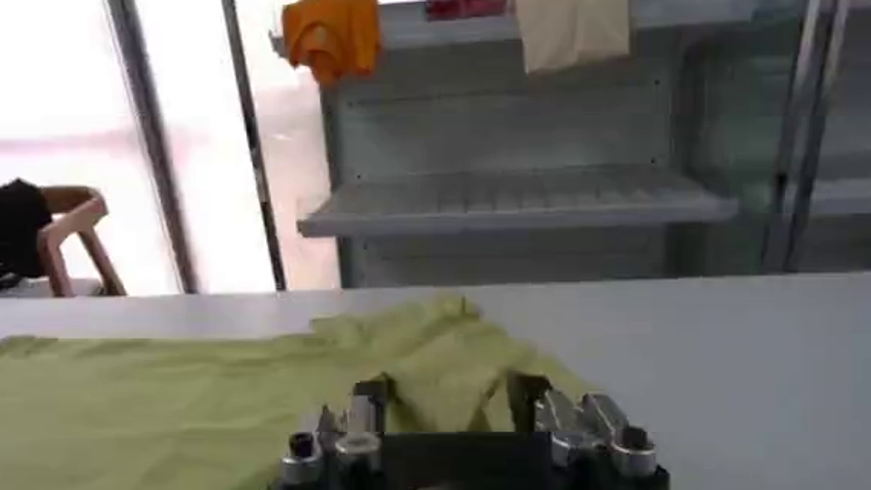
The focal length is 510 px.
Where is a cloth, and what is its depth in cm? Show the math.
Pixel: (574, 23)
Opposite edges: (521, 32), (629, 26)
Apparent span = √((629 − 521)² + (32 − 26)²) = 108 px
Actual span ≈ 19.3 cm
Depth = focal length × actual span ÷ apparent span = 510 × 19.3 ÷ 108 = 91.1 cm
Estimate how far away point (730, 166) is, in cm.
111.6
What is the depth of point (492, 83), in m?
1.296
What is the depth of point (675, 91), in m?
1.264
